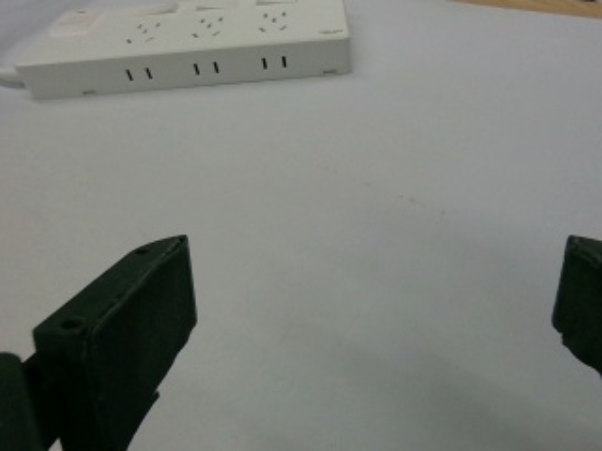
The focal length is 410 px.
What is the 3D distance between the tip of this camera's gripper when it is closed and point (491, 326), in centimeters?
6.0

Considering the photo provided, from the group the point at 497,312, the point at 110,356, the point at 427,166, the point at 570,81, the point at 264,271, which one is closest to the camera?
the point at 110,356

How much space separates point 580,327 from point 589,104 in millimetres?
189

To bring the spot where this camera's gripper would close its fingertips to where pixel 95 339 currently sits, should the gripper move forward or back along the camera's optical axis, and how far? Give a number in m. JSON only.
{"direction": "back", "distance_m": 0.049}

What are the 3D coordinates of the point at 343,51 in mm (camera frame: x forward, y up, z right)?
(255, 109, 27)

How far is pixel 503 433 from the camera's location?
0.113 m

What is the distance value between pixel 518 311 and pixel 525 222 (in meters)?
0.044

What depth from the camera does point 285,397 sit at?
13.0cm

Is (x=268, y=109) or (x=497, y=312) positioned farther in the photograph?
(x=268, y=109)

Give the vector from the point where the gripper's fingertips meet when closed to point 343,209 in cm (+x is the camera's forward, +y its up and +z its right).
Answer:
(7.1, 1.4, 0.1)

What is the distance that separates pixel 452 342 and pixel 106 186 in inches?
7.03

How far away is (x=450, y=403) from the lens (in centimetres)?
12.1

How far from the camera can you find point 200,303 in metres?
0.159

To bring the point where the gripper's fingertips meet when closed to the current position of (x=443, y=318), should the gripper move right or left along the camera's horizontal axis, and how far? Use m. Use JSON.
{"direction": "right", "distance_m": 0.031}

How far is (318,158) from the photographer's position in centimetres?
20.9

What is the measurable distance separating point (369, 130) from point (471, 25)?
0.501ft

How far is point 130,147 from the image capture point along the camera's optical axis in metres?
0.236

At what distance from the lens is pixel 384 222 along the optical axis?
0.174 meters

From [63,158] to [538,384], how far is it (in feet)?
0.819

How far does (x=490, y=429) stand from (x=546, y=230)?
0.283 ft

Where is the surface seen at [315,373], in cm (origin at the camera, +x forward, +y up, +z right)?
(13.4, -4.8, 0.5)

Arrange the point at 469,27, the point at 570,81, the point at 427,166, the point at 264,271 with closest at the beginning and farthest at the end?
the point at 264,271
the point at 427,166
the point at 570,81
the point at 469,27

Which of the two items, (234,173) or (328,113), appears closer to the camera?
(234,173)

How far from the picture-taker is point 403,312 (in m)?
0.144

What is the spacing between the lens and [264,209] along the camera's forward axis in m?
0.188

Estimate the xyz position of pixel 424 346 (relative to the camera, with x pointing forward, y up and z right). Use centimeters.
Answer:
(13.4, -4.1, 4.2)

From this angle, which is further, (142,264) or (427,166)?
(427,166)
